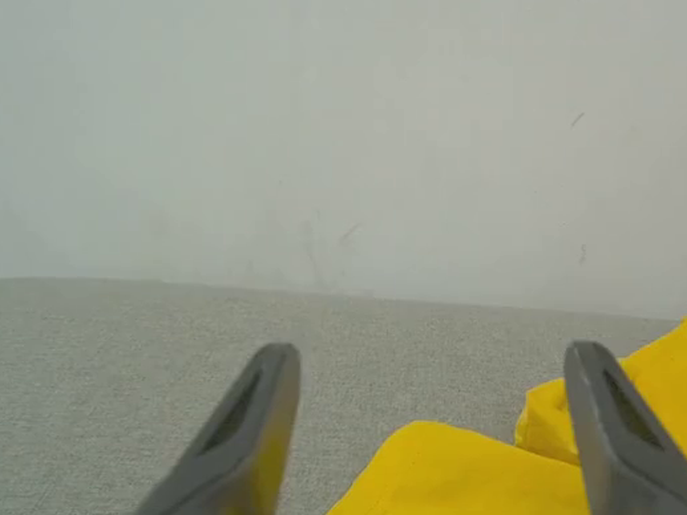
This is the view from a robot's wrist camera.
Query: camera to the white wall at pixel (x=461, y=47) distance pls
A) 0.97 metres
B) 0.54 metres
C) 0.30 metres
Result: B
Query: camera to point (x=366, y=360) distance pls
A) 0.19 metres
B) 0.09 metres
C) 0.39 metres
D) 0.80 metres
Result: C
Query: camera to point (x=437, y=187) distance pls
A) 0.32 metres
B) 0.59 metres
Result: B
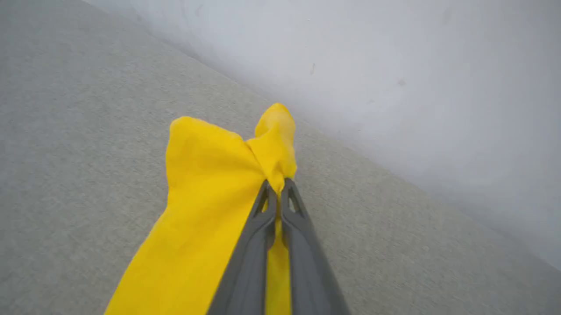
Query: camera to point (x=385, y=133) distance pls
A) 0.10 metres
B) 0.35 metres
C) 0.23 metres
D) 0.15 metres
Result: B
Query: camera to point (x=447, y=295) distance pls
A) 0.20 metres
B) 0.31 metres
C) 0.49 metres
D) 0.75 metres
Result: A
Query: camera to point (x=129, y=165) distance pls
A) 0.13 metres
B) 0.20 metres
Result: B
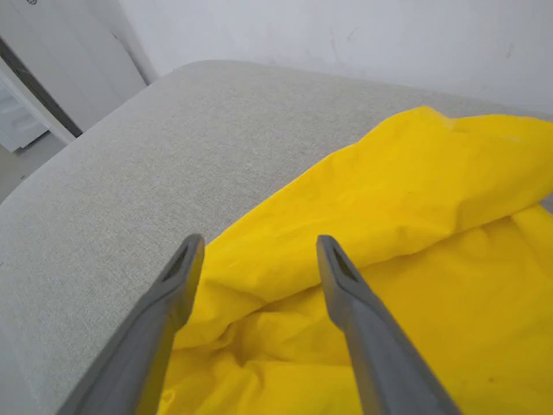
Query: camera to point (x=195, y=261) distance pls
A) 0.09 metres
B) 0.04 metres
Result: A
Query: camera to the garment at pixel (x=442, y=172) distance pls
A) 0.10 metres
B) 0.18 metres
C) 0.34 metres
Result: B
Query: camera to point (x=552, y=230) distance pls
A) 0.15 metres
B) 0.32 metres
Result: A
